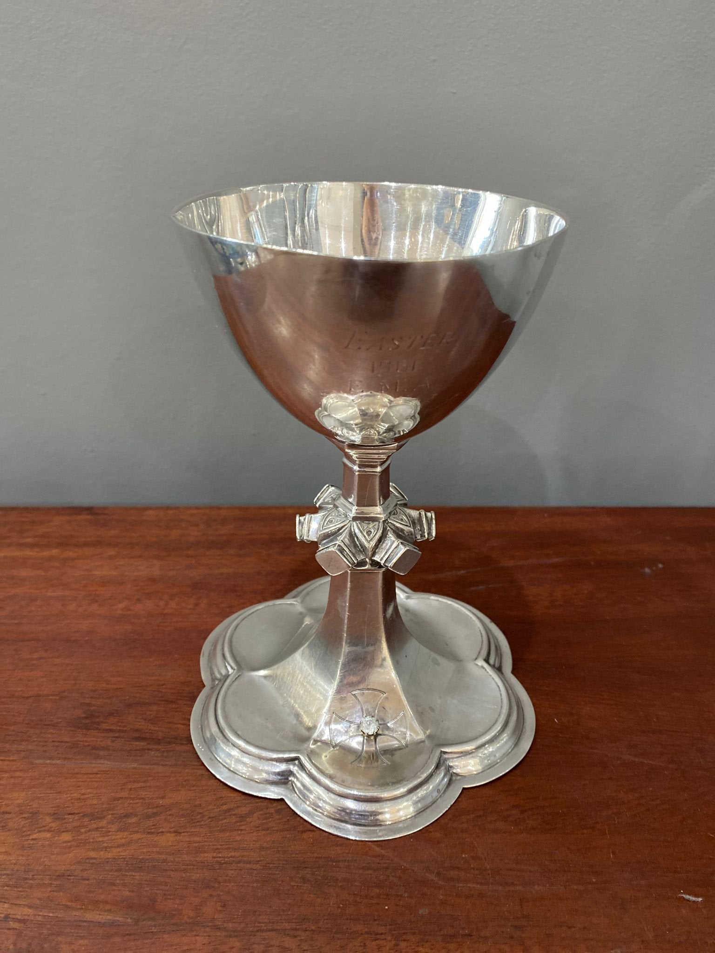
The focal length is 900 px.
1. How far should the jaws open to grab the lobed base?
11.6 cm
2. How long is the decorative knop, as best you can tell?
4.6 cm
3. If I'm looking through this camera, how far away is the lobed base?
30.7 cm
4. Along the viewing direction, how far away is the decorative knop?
29.5 cm
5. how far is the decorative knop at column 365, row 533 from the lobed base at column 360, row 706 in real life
6.1 cm
